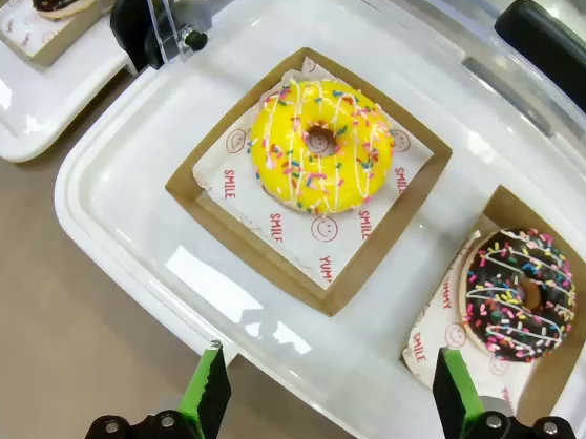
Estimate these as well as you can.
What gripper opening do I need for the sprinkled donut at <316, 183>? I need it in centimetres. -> 8.9 centimetres.
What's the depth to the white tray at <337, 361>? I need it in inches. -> 9.4 inches.
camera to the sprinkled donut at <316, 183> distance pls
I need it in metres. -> 0.224 metres.
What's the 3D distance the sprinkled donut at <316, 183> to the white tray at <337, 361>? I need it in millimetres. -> 114 millimetres.
